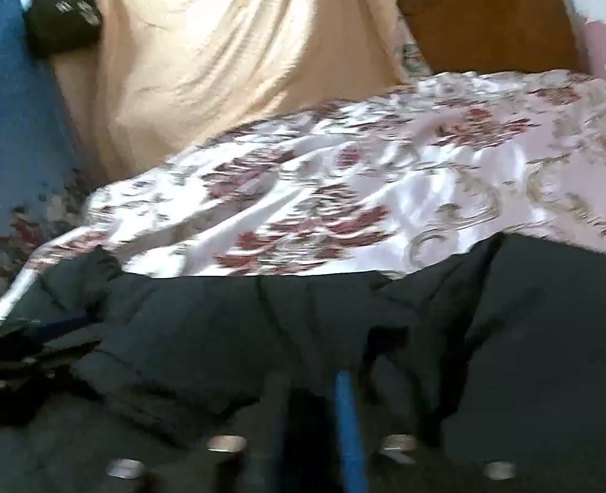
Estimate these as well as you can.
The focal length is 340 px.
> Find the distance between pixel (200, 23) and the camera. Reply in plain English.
Estimated at 1001 millimeters.
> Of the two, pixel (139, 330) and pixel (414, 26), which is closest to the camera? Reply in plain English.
Pixel (139, 330) is closer to the camera.
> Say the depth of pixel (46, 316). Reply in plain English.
I'd say 218 millimeters.
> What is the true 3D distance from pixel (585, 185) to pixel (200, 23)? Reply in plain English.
I'd say 1256 millimeters.
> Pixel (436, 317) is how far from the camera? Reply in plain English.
Close to 127 millimeters.
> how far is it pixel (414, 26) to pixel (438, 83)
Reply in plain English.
Somewhere around 340 millimeters.
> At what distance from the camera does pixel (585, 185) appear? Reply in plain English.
It's about 233 millimeters away.
